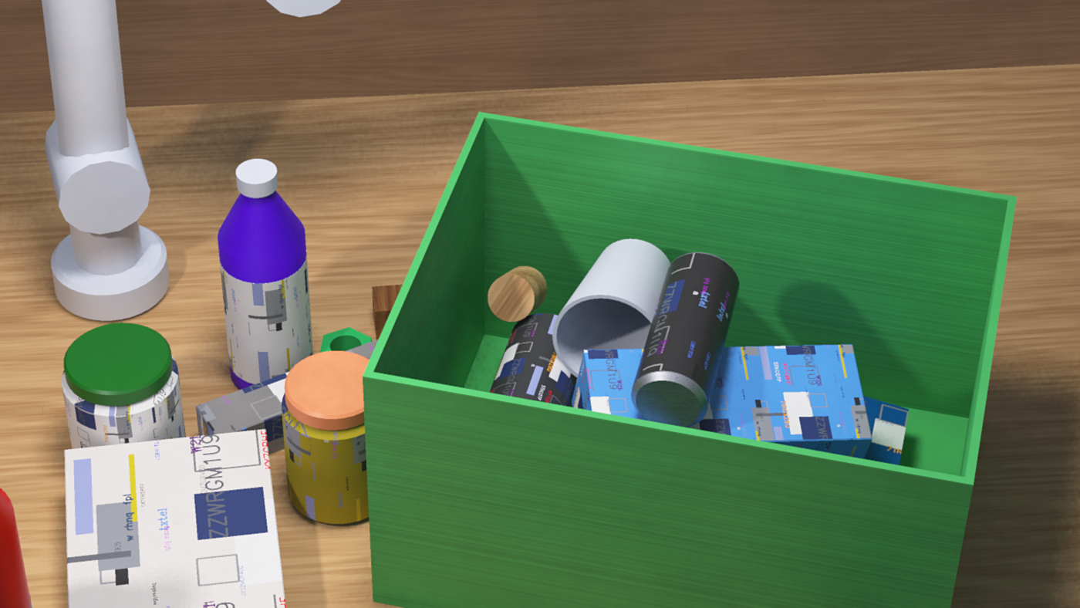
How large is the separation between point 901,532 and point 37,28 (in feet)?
7.017

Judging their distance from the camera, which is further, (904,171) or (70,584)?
(904,171)

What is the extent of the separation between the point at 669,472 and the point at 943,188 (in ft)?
1.080

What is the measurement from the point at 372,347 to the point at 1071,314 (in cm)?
57.4

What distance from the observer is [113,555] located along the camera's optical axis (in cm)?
168.7

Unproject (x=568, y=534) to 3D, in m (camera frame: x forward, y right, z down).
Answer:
(1.633, 0.020, 0.156)

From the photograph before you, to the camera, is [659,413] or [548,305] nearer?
[659,413]

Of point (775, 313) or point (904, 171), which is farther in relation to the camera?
point (904, 171)

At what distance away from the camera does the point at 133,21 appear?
3.418 meters

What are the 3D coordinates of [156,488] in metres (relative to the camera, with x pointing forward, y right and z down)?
(1.737, -0.276, 0.132)

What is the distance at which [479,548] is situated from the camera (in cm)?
166.4

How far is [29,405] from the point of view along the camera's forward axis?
1.876m

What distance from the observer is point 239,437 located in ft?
5.832

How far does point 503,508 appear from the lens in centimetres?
163.2

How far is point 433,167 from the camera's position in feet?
6.921

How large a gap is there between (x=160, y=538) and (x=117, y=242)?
31.5cm

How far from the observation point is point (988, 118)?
217.4 centimetres
